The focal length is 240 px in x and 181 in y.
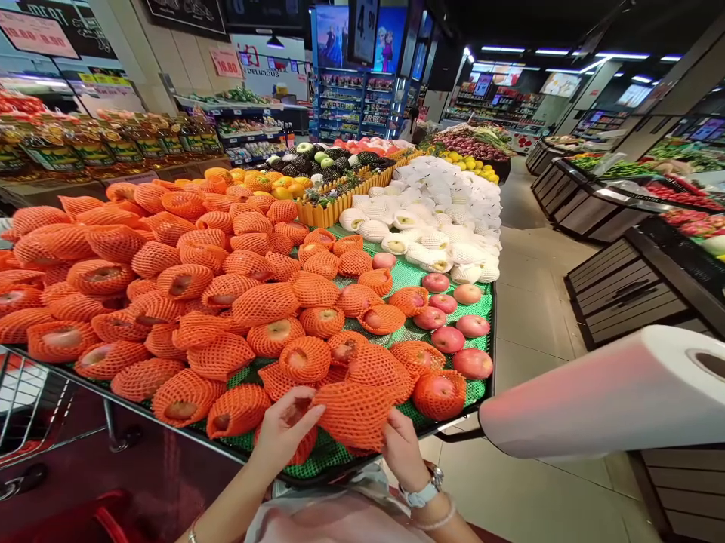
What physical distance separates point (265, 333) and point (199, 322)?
11.1 cm

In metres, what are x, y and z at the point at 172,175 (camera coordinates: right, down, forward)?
(-1.397, -0.941, 1.800)

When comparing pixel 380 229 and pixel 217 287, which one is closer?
pixel 217 287

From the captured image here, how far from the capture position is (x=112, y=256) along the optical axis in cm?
51.3

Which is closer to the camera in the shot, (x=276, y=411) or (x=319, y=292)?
(x=276, y=411)

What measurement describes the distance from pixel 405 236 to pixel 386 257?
0.515 feet

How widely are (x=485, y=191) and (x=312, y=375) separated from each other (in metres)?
1.673

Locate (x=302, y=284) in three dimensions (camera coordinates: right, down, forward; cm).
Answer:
(-12.5, 3.6, 49.6)

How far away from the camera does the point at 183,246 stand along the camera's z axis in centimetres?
54.8

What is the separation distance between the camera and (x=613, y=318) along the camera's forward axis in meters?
1.925

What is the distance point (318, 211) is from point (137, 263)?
1.575 ft

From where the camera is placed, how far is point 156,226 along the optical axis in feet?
1.959

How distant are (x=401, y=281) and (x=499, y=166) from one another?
145.12 inches

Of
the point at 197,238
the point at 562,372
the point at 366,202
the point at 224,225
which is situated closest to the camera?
the point at 562,372

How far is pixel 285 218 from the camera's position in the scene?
780 millimetres

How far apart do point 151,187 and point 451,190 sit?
1126 mm

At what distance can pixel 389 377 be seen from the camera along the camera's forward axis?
1.273ft

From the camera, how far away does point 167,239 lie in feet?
2.016

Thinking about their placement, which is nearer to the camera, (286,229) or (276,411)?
(276,411)

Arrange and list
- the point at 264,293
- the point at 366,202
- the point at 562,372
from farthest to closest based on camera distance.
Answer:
1. the point at 366,202
2. the point at 264,293
3. the point at 562,372

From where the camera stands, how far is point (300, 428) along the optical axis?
267mm

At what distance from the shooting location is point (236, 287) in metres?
0.469

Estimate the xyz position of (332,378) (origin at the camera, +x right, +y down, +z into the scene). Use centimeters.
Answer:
(-5.6, 26.6, 44.0)
